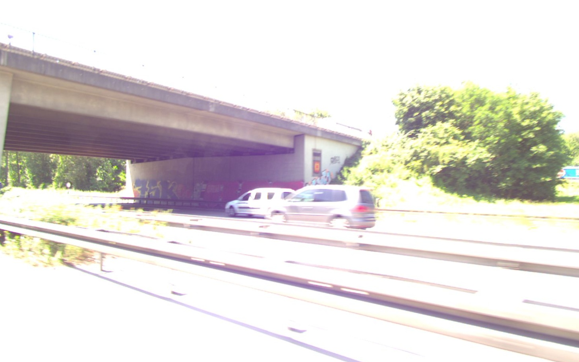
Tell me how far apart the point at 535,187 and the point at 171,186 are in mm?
37610

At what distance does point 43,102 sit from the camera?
16541 millimetres

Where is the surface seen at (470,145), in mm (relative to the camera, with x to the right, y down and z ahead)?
(16269, -3134, 36490)

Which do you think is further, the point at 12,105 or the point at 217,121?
the point at 217,121

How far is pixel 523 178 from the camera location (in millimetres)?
40803

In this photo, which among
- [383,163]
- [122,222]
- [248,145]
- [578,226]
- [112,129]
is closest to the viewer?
[122,222]

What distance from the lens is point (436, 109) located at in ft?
118

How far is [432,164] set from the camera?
32.8 meters

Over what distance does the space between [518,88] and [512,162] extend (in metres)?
7.09

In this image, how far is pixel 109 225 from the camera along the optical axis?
991cm

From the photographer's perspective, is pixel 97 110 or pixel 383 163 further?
pixel 383 163

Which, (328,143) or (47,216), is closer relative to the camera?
(47,216)

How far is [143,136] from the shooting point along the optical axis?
26.9 m

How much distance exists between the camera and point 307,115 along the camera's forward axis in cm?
3145

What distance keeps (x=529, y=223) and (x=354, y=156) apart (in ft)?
62.9

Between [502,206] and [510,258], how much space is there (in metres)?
17.9

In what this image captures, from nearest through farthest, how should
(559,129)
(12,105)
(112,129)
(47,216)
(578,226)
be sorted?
(47,216) < (12,105) < (578,226) < (112,129) < (559,129)

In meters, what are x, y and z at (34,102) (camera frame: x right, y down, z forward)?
(-10.78, -3.24, 16.27)

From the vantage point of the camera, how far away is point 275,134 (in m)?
30.2

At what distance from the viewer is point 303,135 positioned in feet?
103

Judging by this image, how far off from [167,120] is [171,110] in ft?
1.99

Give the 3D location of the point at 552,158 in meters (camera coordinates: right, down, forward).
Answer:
(24.32, -2.01, 37.84)

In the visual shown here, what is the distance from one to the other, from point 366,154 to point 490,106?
11.7 meters
